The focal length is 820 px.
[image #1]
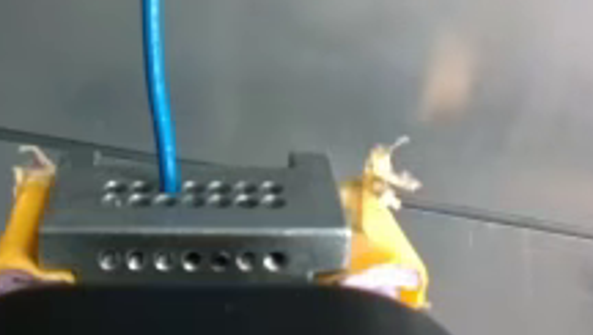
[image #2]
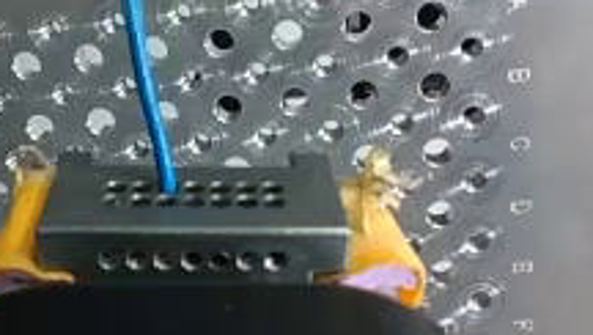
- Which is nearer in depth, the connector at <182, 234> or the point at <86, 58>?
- The connector at <182, 234>.
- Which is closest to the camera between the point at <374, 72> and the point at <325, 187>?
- The point at <325, 187>.
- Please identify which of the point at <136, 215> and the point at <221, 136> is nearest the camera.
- The point at <136, 215>.
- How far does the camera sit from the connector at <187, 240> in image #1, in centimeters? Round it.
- 11 cm.
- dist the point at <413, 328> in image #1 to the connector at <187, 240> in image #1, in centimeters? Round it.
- 4 cm.
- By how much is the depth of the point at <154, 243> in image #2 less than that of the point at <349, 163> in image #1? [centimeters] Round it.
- 14 cm.
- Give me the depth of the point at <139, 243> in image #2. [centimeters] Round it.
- 11 cm.
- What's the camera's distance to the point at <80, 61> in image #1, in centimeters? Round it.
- 26 cm.
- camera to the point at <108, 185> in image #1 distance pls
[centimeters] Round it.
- 12 cm.
